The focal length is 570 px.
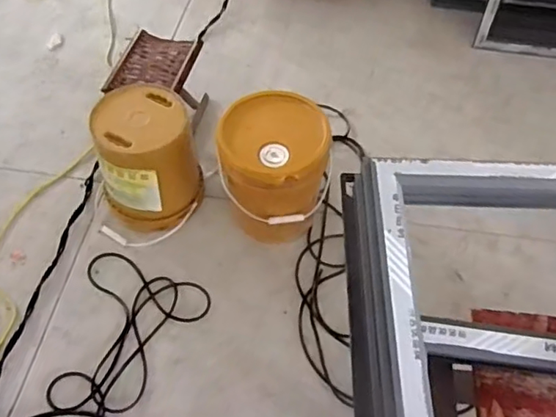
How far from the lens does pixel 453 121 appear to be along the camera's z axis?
2067mm

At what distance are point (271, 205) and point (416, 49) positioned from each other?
3.666ft

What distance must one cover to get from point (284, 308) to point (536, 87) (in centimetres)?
145.8

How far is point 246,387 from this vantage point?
150.0cm

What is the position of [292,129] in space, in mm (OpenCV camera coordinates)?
(38, -211, 1519)

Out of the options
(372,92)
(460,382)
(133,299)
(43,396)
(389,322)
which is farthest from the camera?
(372,92)

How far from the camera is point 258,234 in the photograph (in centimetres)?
173.5

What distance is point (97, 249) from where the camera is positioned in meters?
1.73

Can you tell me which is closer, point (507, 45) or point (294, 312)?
point (294, 312)

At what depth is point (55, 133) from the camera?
1.94m

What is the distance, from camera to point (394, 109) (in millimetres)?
2125

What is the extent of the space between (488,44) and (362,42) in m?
0.52

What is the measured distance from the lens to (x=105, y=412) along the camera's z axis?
4.699ft

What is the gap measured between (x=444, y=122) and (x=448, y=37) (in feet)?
1.59

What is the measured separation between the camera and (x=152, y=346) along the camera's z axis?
1.55m

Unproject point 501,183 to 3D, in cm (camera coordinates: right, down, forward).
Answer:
(30.6, -3.5, 77.8)

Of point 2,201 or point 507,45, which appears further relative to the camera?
point 507,45

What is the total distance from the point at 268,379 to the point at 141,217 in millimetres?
617

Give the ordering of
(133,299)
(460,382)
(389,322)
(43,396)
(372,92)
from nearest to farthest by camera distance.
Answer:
(389,322), (460,382), (43,396), (133,299), (372,92)

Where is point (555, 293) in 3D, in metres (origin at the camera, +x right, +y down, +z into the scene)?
(0.818, 0.249, 1.672)

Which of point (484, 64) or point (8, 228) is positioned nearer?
point (8, 228)

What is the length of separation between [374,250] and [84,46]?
1.97 m

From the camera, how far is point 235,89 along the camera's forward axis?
2.17m
